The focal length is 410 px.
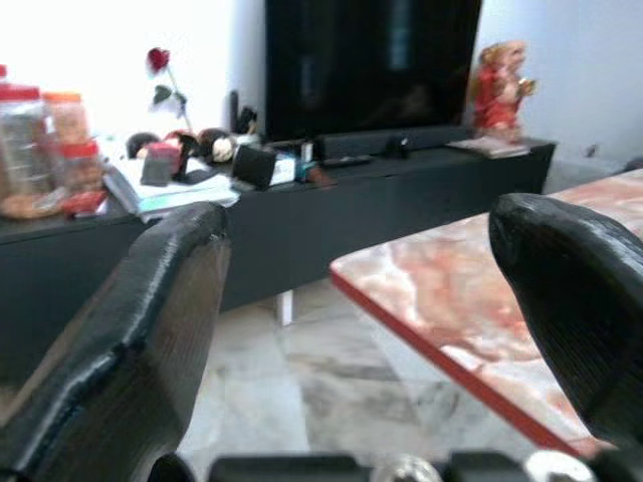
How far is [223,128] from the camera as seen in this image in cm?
135.7

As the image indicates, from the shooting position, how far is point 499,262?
0.098m

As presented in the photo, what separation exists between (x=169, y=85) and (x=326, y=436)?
1087 mm

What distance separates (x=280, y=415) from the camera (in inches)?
42.89

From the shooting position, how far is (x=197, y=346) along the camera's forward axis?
0.248 feet

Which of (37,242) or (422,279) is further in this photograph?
(37,242)

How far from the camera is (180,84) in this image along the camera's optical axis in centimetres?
123.7

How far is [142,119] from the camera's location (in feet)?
3.980

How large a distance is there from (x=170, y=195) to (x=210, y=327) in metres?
0.874

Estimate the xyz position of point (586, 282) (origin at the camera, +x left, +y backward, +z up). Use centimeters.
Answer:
(-4.5, -6.8, -0.8)

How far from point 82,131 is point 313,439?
94.8 cm

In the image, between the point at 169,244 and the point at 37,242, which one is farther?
the point at 37,242

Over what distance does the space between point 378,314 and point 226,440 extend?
0.848m

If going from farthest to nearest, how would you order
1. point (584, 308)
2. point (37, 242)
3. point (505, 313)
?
point (37, 242) > point (505, 313) > point (584, 308)

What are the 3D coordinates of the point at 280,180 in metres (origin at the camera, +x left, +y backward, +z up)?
(0.110, -1.115, 0.154)

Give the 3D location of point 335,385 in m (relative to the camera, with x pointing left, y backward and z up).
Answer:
(-0.041, -1.195, -0.437)

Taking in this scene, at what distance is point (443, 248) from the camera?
0.431m

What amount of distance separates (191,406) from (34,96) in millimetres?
996

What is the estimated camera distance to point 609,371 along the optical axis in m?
0.065

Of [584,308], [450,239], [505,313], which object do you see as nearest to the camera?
[584,308]

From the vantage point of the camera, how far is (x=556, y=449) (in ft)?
0.739

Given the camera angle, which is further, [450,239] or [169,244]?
[450,239]

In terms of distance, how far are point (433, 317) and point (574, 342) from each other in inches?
9.85
